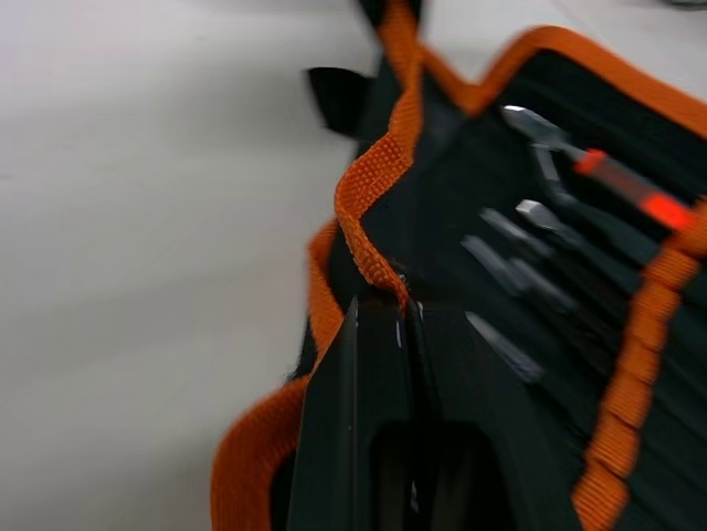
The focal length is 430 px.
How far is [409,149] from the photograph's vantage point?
0.134 metres

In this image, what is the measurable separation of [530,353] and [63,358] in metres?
0.129

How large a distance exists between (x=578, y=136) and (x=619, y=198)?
0.097 ft

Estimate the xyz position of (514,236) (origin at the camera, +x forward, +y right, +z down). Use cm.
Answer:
(15.6, 5.9, -1.0)

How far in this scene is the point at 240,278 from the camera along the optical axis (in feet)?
0.413

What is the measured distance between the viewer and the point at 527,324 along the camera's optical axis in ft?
0.465

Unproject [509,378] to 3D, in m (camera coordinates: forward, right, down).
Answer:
(0.063, 0.023, 0.017)

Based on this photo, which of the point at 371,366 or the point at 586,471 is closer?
the point at 371,366

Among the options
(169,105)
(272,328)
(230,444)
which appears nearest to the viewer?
(230,444)

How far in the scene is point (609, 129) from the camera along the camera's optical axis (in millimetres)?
170

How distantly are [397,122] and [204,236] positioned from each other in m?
0.067

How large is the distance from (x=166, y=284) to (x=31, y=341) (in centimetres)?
3.3

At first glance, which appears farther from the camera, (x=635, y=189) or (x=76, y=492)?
(x=635, y=189)

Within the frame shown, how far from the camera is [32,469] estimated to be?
9.4 cm

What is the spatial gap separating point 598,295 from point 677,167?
2.52 inches

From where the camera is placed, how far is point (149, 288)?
0.119 m

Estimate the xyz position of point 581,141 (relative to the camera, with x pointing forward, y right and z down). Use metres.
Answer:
(0.173, 0.092, -0.049)

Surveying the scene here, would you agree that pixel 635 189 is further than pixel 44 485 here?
Yes

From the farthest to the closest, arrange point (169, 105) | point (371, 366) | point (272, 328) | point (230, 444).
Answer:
point (169, 105), point (272, 328), point (230, 444), point (371, 366)

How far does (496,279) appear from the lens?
147 mm

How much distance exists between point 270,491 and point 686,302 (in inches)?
6.03

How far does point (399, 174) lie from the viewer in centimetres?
13.2

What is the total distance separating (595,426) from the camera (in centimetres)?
12.6
